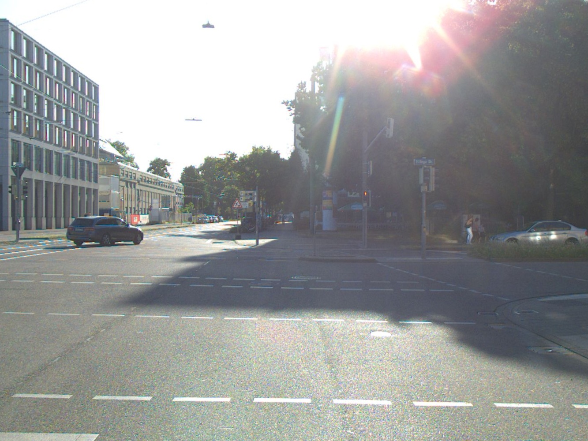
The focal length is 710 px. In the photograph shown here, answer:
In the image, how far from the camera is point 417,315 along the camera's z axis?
39.6 feet

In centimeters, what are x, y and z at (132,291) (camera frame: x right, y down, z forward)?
(-334, 141, 1484)

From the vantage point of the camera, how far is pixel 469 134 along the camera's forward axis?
1636 inches

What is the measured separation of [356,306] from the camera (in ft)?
42.9

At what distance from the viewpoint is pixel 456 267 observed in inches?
861

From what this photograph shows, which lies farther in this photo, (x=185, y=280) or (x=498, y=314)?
(x=185, y=280)

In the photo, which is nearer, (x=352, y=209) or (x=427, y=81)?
(x=427, y=81)

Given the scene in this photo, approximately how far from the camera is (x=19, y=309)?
11.8m

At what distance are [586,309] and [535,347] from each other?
10.9 ft

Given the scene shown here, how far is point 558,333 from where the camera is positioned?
10.2m

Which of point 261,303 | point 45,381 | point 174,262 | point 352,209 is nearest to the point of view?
point 45,381

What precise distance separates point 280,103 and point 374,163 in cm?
1099

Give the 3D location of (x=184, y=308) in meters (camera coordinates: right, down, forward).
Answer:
(-1.92, 1.46, 12.52)

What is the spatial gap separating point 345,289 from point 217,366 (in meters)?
8.88

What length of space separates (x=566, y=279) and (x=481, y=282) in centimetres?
244

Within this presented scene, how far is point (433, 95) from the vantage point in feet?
142

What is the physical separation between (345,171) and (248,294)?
3161 centimetres

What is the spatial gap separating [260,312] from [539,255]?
1533 centimetres

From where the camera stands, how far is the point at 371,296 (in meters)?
15.0

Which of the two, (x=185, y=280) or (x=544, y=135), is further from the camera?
(x=544, y=135)

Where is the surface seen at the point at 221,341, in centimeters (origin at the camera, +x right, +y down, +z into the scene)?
(-94, 148, 917)

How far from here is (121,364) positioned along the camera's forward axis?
7.68 meters

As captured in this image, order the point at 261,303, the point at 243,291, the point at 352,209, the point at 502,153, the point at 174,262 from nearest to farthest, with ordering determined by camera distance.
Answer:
the point at 261,303, the point at 243,291, the point at 174,262, the point at 502,153, the point at 352,209
